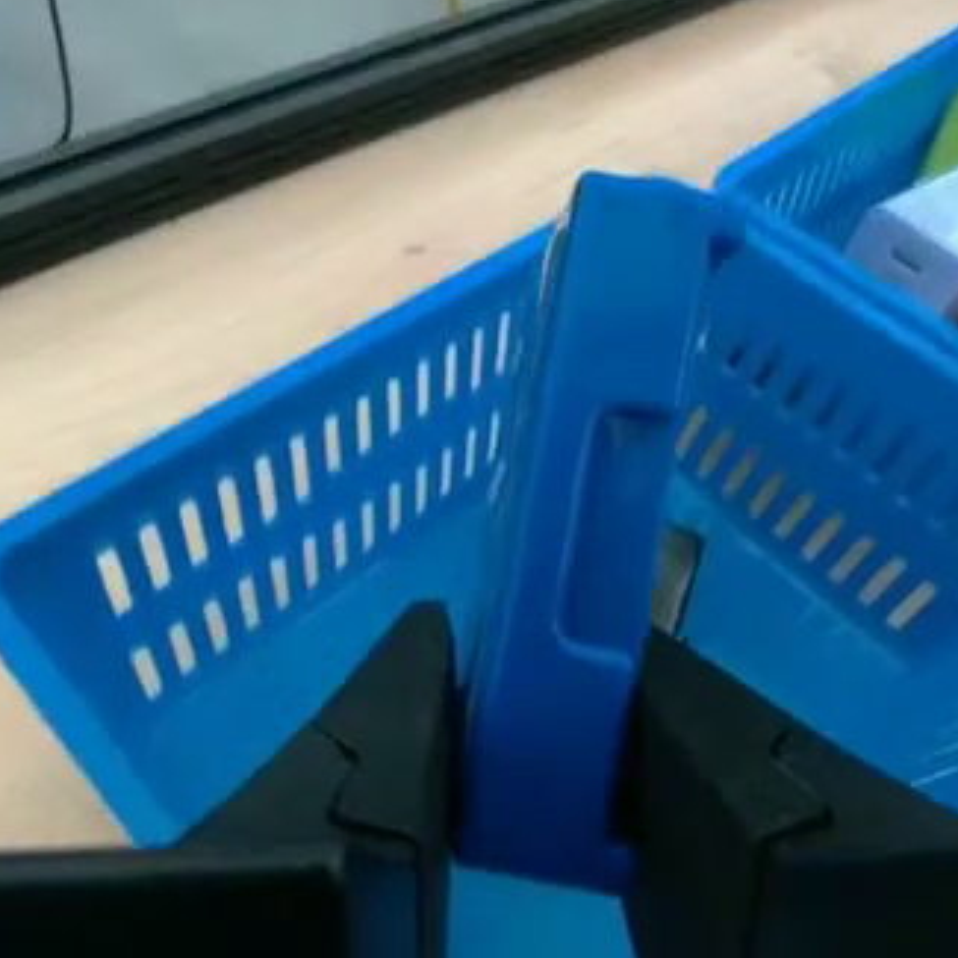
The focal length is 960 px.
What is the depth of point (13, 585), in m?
0.126
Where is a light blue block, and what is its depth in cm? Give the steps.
Position in the image: (588, 520)
Edges: (530, 873), (641, 177)
Span in pixels = sqrt((641 - 530)**2 + (873 - 177)**2) = 705 px
Physical span ~ 6.2 cm
Depth = focal length * physical span / span in pixels = 960 * 6.2 / 705 = 8.4 cm
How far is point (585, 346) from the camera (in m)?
0.083
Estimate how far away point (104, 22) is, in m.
1.987
